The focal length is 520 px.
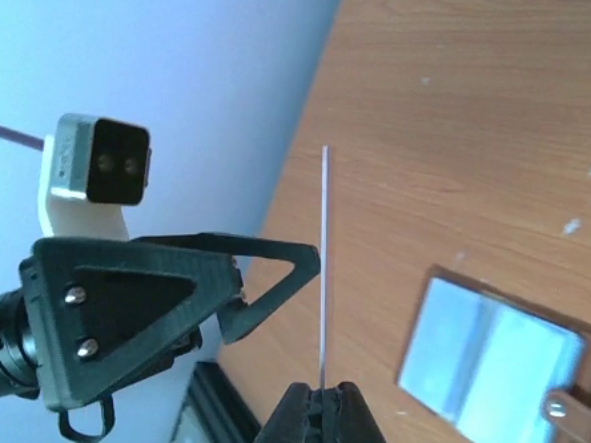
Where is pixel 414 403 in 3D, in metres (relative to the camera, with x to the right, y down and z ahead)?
(0.097, 0.149, 0.419)

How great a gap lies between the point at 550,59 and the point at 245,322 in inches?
11.68

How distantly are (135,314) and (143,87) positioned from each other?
52.6 centimetres

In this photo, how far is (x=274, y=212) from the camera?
2.293ft

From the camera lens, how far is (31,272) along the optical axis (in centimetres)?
20.5

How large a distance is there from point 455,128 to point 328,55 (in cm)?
27.7

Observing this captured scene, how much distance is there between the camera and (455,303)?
39.4 centimetres

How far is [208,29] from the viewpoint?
692mm

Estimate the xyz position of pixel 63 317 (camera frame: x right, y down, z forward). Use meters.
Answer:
(-0.086, 0.035, 0.196)

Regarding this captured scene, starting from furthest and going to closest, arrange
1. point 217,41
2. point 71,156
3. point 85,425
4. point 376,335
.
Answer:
point 85,425 → point 217,41 → point 376,335 → point 71,156

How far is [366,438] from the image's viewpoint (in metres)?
0.067

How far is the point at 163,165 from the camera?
71.7 cm

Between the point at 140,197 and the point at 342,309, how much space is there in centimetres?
30.0

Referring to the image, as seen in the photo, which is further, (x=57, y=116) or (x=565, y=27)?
(x=57, y=116)

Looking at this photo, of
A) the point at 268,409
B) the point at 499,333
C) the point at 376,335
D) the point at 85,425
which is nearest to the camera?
the point at 499,333

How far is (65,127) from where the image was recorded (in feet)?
0.835

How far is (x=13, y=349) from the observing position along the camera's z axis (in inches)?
10.15

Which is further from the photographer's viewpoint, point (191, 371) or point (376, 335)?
point (191, 371)

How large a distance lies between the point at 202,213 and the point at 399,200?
0.351 meters

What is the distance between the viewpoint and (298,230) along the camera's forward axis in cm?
63.5

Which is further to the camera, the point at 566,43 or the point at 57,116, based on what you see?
the point at 57,116

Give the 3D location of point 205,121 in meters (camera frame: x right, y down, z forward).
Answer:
(-0.123, -0.137, 0.723)

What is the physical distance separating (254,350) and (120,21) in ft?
1.444
